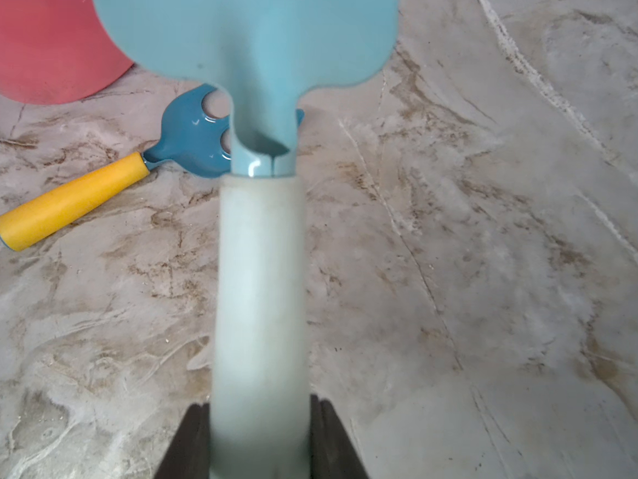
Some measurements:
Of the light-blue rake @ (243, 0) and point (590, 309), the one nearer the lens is the light-blue rake @ (243, 0).
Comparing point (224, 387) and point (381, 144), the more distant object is point (381, 144).
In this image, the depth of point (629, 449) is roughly 23.7cm.
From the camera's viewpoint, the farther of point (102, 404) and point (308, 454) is point (102, 404).
